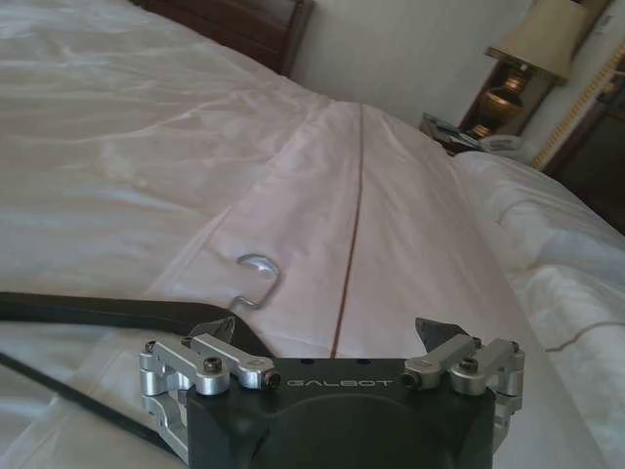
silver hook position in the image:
(262, 267)
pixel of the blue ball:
No blue ball in this image
